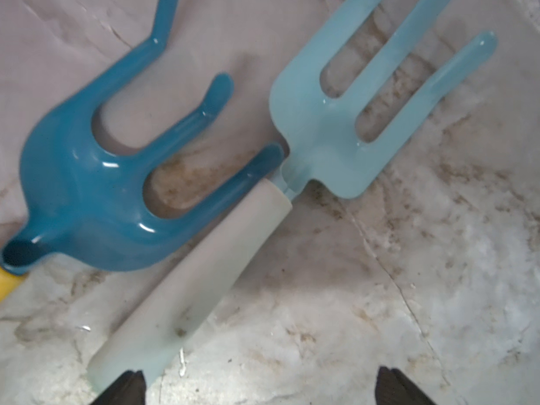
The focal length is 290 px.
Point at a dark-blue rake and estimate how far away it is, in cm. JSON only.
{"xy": [87, 194], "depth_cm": 11.9}
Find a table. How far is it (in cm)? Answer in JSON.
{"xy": [485, 320], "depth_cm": 16.1}
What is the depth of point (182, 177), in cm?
13.3
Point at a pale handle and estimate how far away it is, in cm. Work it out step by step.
Pixel: (196, 284)
Endpoints: (172, 269), (215, 307)
Span in pixels = sqrt((215 - 172)^2 + (307 - 269)^2) = 57 px
Real span: about 2.3 cm
Distance = focal length * real span / span in pixels = 290 * 2.3 / 57 = 11.7 cm
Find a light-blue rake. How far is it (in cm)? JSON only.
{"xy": [322, 139], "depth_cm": 12.9}
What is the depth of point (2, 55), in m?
0.119
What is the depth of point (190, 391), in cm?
13.9
